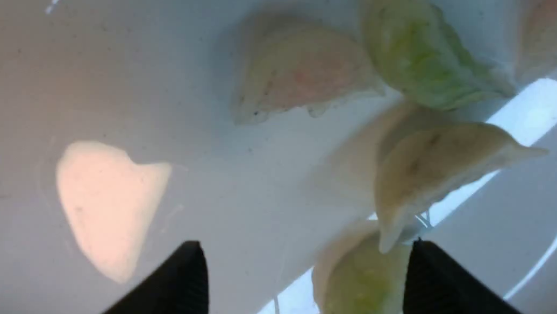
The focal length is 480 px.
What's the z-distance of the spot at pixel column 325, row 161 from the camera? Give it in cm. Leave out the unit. 16.7
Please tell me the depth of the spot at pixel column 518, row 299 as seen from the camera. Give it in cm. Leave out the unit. 20.6
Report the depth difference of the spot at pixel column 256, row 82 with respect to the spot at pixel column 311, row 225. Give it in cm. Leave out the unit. -2.5
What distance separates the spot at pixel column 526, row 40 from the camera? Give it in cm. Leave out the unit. 16.1
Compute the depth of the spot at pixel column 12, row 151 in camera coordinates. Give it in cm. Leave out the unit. 14.2
